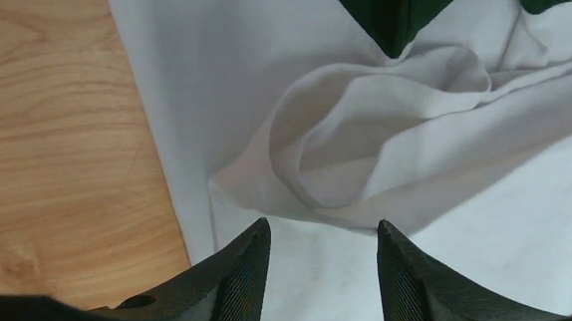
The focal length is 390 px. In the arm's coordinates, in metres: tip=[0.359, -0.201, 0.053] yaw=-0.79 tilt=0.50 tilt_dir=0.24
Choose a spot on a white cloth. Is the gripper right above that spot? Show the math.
White cloth: at (490, 141)
Where the gripper would land: (313, 212)
Gap right in the picture ≈ 0.090 m
Gap up in the picture ≈ 0.020 m
Picture right, in the arm's axes = (cos(yaw), sin(yaw)) = (cos(-0.79), sin(-0.79)) = (0.704, -0.710)
Picture up, in the arm's axes = (-sin(yaw), cos(yaw)) = (0.710, 0.704)
Move = gap right * picture right + gap up * picture up = 0.090 * (0.704, -0.710) + 0.020 * (0.710, 0.704) = (0.078, -0.050) m
Goal = tip + move = (0.359, -0.201) + (0.078, -0.050) = (0.437, -0.251) m
Length of the move = sqrt(0.078^2 + (-0.050)^2) = 0.093 m
Lined up (within 0.02 m)? 0.093 >= 0.02, so no
